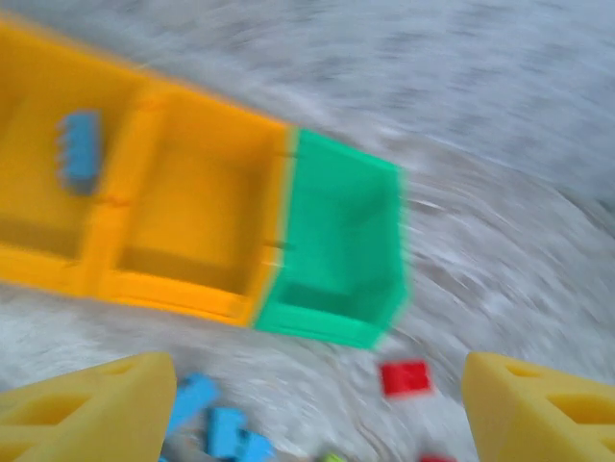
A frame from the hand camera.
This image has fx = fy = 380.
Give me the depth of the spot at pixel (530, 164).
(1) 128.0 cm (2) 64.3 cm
(2) 64.3 cm
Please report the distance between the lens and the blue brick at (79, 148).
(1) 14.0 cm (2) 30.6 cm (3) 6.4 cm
(2) 30.6 cm
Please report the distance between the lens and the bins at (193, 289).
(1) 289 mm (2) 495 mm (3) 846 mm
(1) 289 mm
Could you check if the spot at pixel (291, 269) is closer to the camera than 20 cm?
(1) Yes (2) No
(2) No
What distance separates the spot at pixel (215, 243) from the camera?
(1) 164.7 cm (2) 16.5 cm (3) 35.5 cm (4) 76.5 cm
(3) 35.5 cm
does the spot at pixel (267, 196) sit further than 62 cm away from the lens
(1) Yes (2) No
(2) No
